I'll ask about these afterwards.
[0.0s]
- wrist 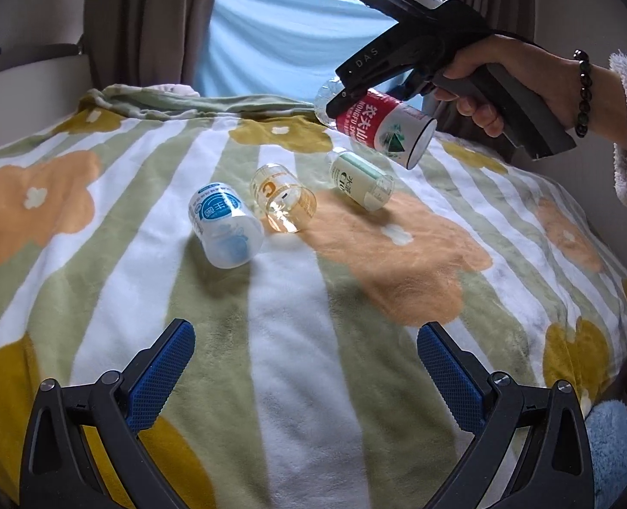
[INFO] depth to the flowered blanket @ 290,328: 20.2 cm
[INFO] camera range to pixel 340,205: 37.3 cm
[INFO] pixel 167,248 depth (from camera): 24.6 cm
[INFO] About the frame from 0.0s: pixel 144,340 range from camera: 16.2 cm
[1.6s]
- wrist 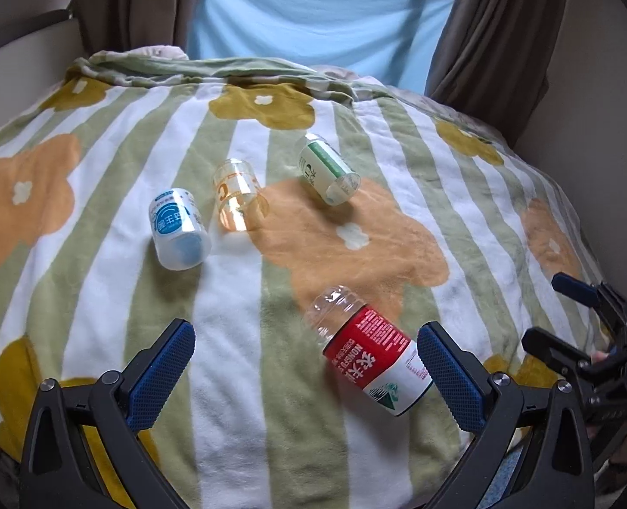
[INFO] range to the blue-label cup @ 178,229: 23.3 cm
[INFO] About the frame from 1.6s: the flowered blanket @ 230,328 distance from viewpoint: 23.7 cm
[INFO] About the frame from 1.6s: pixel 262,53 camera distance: 86.8 cm
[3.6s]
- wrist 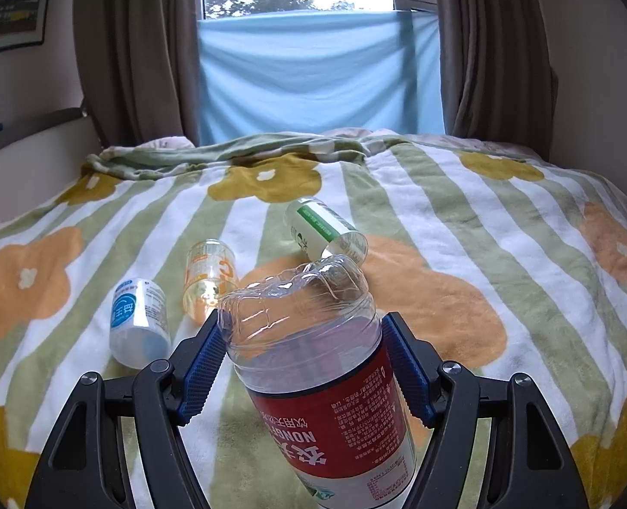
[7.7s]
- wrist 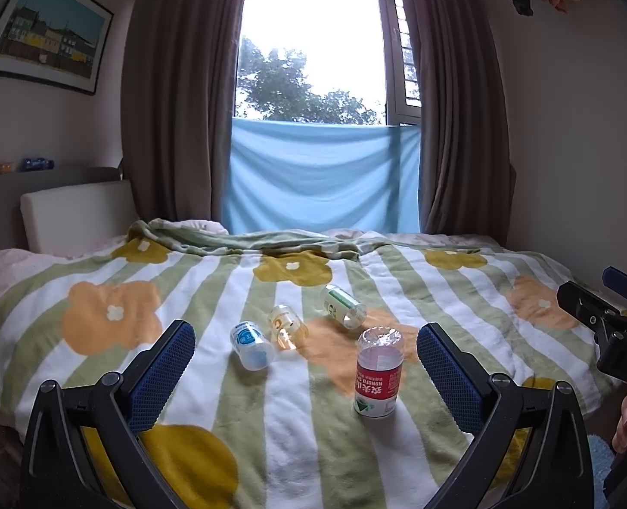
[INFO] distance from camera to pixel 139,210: 111.9 cm
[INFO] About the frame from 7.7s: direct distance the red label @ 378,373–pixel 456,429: 15.9 cm
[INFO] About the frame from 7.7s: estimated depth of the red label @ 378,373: 30.0 cm
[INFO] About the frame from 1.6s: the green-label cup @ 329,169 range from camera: 34.8 cm
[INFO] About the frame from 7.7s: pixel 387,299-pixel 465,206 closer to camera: pixel 387,299
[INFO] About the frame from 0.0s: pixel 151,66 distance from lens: 66.2 cm
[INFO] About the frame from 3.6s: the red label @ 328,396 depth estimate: 7.8 cm
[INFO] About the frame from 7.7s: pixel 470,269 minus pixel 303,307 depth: 11.5 cm
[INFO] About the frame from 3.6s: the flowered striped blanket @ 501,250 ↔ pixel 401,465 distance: 32.4 cm
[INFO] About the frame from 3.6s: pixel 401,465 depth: 9.3 cm
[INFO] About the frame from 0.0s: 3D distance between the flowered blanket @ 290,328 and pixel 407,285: 13.4 cm
